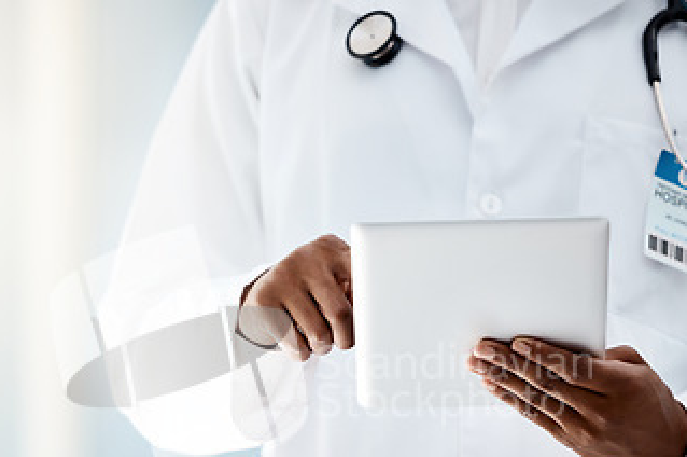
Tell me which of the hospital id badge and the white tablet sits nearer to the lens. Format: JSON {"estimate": "white tablet"}
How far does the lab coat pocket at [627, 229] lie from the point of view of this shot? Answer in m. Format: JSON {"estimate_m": 1.56}
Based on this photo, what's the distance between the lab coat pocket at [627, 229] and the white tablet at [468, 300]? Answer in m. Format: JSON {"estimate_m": 0.33}
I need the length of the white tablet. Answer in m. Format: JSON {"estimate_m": 0.22}
